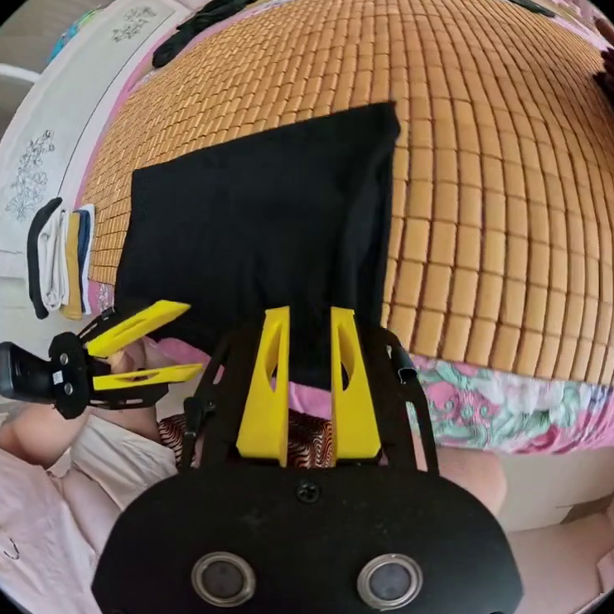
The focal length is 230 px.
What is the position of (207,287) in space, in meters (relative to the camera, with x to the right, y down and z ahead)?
(-0.136, -0.026, 0.300)

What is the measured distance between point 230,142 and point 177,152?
0.17 metres

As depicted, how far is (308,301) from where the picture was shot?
0.24 meters

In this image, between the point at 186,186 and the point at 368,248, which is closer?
the point at 368,248

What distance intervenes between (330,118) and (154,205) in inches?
13.69

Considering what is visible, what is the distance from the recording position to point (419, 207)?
20.7cm

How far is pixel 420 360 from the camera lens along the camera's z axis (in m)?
0.21

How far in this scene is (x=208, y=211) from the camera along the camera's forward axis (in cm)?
30.7

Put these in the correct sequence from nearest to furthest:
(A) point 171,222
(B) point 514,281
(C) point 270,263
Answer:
(B) point 514,281, (C) point 270,263, (A) point 171,222

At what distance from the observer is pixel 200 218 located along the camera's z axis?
1.027 feet

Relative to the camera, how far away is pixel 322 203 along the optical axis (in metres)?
0.24

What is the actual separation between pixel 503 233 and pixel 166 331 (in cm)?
48.0

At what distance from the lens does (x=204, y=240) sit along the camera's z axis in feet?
1.01

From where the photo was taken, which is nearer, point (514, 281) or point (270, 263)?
point (514, 281)

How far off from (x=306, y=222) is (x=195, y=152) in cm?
27.9

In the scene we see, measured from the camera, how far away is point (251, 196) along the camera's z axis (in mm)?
277

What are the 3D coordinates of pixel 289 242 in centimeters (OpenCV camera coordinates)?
(-2.0, -7.2, 25.3)

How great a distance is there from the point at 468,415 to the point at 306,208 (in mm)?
282

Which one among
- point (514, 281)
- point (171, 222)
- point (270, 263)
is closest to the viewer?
point (514, 281)

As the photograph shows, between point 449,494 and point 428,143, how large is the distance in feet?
0.97

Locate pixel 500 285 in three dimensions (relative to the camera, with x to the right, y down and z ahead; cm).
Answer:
(18.5, -2.1, 17.6)

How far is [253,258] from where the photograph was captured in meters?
0.27
